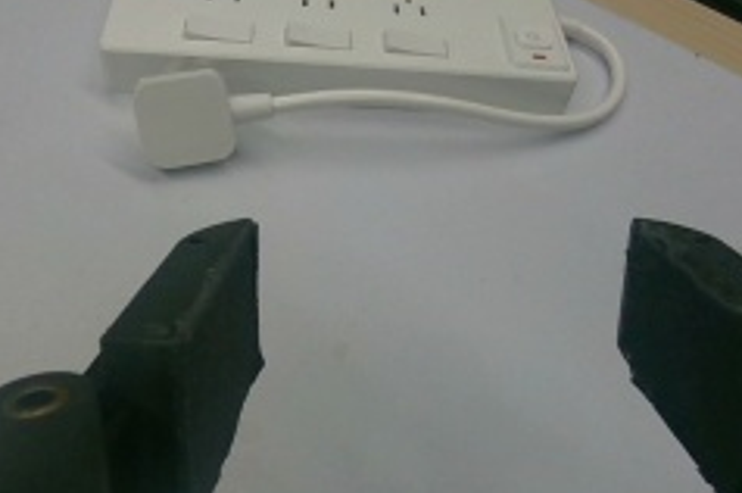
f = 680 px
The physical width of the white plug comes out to 4 cm.
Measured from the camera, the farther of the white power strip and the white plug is the white power strip.
